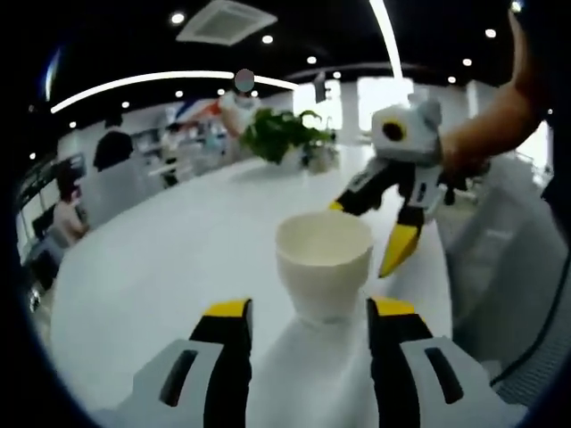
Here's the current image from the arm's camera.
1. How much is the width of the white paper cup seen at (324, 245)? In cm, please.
6.5 centimeters
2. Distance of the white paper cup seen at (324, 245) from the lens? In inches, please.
5.3 inches
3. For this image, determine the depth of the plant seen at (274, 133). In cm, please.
66.1 centimeters
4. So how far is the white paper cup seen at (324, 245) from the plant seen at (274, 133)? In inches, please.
25.3 inches
